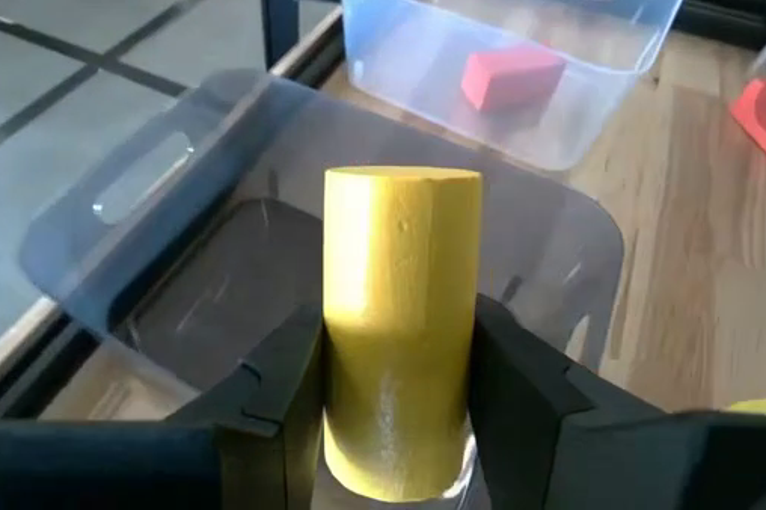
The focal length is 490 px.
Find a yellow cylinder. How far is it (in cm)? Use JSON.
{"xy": [403, 210], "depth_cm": 8.0}
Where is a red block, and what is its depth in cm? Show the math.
Pixel: (511, 77)
Opposite edges: (461, 84), (563, 69)
Span in the image = sqrt((563 - 461)^2 + (84 - 69)^2) = 103 px
Real span: about 6.1 cm
Distance from the camera = focal length * real span / span in the image = 490 * 6.1 / 103 = 29.0 cm
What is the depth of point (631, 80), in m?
0.255
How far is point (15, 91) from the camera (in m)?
1.722
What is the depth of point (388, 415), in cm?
8.7
